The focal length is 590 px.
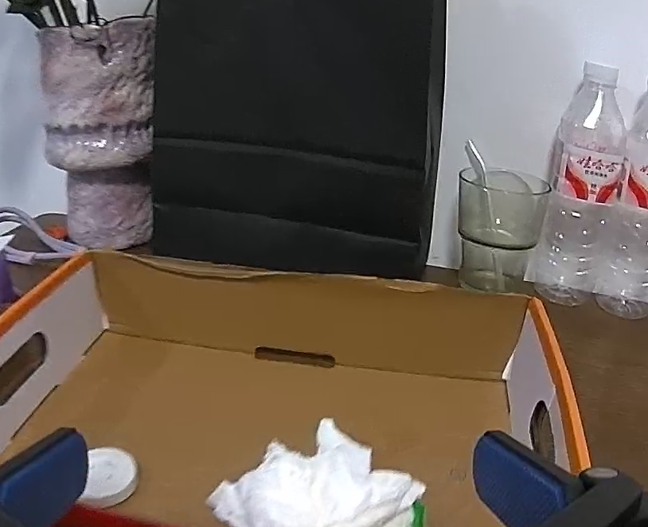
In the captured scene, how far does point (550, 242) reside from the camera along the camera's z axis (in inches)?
20.57

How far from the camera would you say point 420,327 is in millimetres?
402

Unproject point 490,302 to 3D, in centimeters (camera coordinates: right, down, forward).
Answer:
(11.2, 2.6, 38.6)

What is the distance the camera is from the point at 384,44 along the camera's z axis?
0.437 m

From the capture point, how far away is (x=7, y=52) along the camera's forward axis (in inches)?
26.43

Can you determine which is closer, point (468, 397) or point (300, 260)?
point (468, 397)

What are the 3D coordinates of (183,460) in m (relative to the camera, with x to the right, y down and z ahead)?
(-0.082, 0.116, 0.328)

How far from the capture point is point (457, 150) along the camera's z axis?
564 mm

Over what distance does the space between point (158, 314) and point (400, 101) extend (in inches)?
9.72

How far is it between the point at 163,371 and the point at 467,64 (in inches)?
15.17

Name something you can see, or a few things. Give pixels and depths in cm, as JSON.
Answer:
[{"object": "round white cap", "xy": [112, 475], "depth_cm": 29.7}, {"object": "cardboard box", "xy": [311, 314], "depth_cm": 41.2}, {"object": "crumpled tissue", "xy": [319, 489], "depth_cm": 24.7}]

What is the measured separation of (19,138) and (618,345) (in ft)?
2.467

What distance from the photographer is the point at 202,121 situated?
1.670ft

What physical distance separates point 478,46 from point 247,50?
0.215 metres

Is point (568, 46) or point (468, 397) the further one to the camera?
point (568, 46)

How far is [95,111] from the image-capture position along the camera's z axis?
525 mm

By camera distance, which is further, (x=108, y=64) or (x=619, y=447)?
(x=108, y=64)

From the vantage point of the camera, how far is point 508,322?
390 millimetres
